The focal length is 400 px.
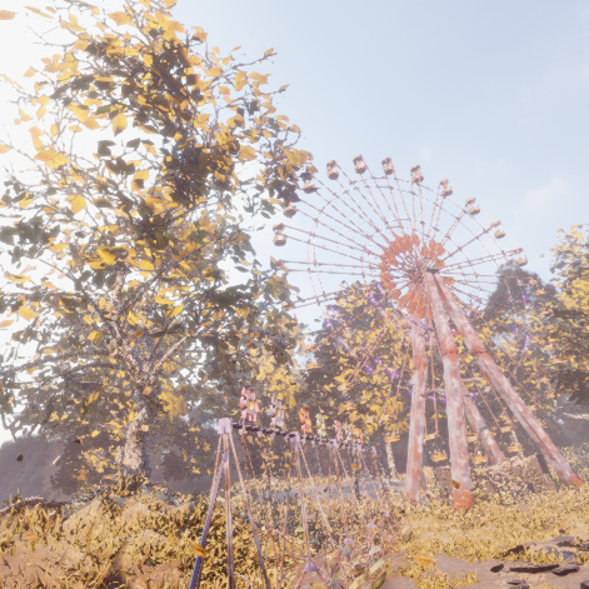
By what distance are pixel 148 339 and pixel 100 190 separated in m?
19.8

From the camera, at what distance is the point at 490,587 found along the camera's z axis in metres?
16.8

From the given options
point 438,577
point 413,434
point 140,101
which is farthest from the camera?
point 413,434

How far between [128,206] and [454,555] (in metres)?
26.2

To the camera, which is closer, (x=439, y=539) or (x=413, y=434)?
(x=439, y=539)

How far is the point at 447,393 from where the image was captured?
45.4 m

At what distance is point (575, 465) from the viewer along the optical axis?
75.4 metres

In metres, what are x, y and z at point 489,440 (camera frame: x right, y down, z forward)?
(24.04, 17.73, 52.02)

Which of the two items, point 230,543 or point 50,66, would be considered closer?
point 230,543

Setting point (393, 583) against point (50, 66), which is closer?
point (50, 66)

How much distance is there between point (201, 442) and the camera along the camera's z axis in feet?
202

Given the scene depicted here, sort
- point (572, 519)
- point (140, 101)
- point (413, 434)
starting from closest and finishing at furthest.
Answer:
1. point (140, 101)
2. point (572, 519)
3. point (413, 434)

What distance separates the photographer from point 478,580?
17.9 metres

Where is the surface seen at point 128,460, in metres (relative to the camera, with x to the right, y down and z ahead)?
(-6.58, 6.43, 16.24)

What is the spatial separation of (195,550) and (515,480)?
4437 cm

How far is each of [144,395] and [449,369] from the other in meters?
33.8

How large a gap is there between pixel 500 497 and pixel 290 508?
24.9 metres

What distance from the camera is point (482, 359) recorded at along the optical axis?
48.7 m

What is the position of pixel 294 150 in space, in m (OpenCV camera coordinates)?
(-0.03, -7.99, 21.35)

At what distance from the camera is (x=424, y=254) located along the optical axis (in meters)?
56.7

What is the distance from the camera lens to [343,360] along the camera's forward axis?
56.1m

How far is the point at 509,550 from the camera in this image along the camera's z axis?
20.9m

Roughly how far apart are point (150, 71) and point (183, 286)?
1239 centimetres
